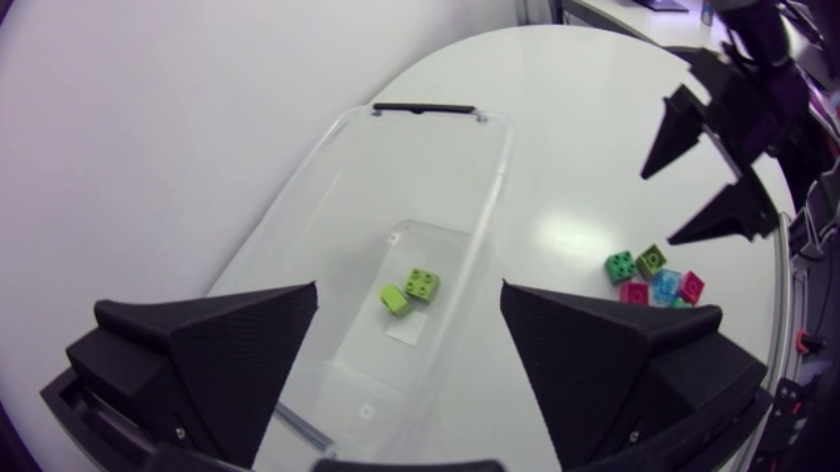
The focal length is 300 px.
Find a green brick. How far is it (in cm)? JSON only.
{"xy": [391, 296], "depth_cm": 32.4}
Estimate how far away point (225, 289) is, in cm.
44.9
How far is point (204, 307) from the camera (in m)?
0.052
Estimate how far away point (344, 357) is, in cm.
33.1
